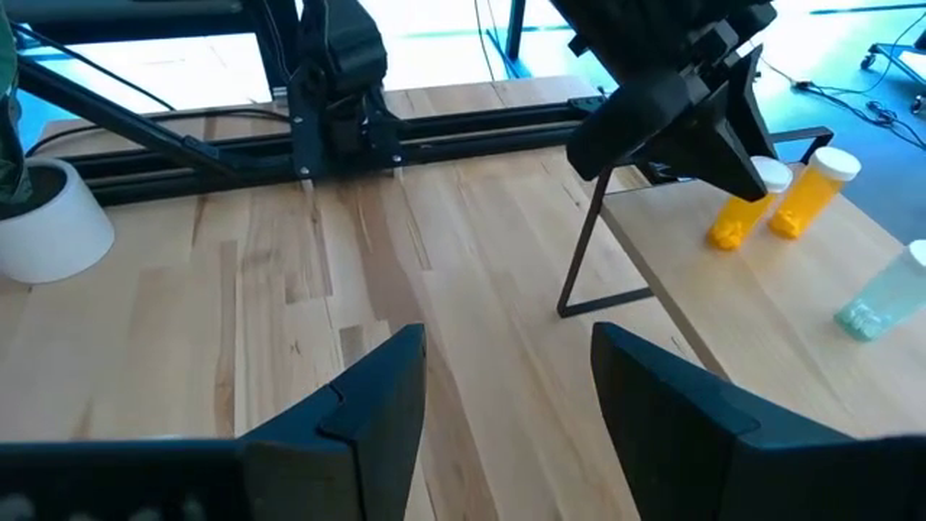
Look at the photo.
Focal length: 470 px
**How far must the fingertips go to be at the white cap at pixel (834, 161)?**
About 0.297 m

